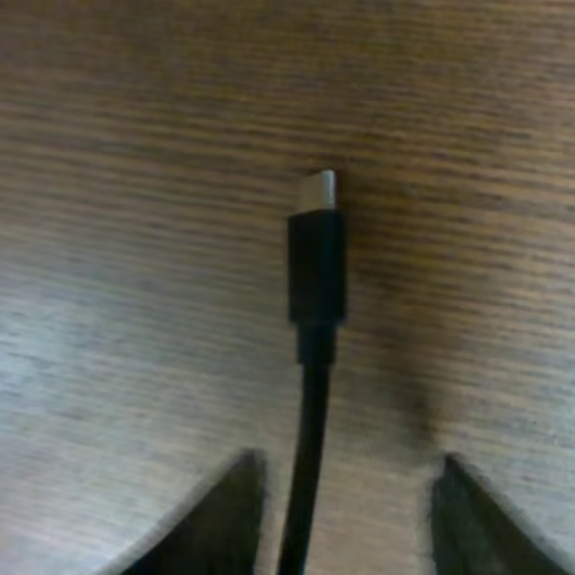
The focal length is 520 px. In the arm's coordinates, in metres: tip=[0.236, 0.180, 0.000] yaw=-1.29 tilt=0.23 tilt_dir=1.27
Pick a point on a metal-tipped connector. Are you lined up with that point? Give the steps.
Metal-tipped connector: pixel (316, 197)
Spot straight below the gripper: (363, 439)
Gap right in the picture ≈ -0.009 m
Gap up in the picture ≈ 0.049 m
Picture right, in the arm's axes = (cos(yaw), sin(yaw)) = (cos(-1.29), sin(-1.29)) = (0.277, -0.961)
Picture up, in the arm's axes = (-sin(yaw), cos(yaw)) = (0.961, 0.277)
Move = gap right × picture right + gap up × picture up = -0.009 × (0.277, -0.961) + 0.049 × (0.961, 0.277) = (0.045, 0.022) m
New position = tip + move = (0.236, 0.180) + (0.045, 0.022) = (0.281, 0.202) m
Length of the move = √(0.045² + 0.022²) = 0.050 m
Lined up (within 0.02 m)? 0.050 ≥ 0.02, so no
